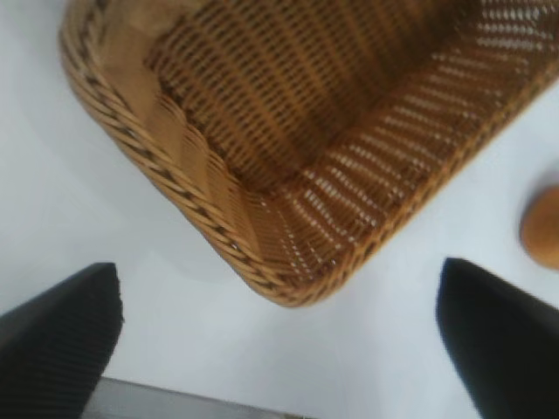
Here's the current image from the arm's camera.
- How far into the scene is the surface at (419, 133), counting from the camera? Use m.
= 0.297
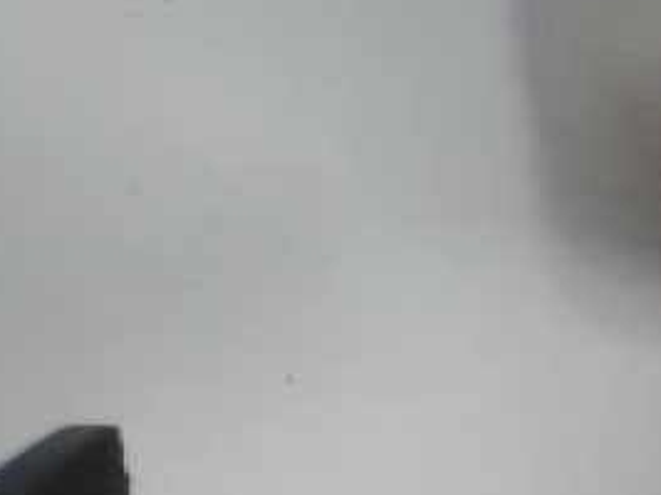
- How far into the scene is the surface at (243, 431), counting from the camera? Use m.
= 0.413
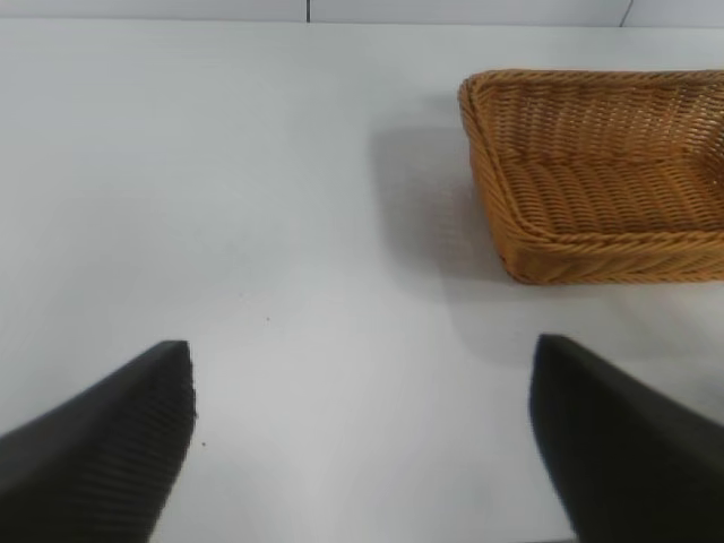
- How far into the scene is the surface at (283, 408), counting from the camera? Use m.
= 0.377
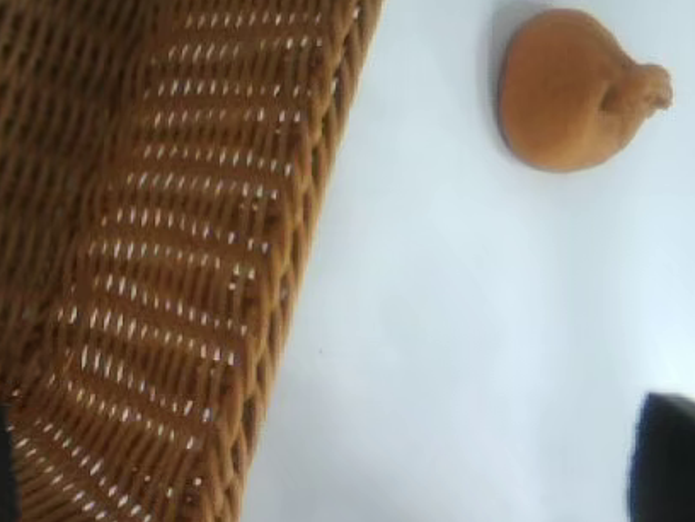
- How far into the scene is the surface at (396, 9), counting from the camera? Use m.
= 0.403
